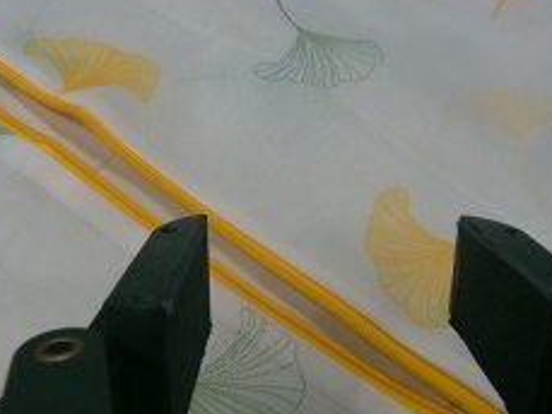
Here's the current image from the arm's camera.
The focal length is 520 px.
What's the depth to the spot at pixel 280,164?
approx. 0.186 meters
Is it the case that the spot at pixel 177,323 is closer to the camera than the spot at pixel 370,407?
yes
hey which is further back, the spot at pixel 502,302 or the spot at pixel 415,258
the spot at pixel 415,258
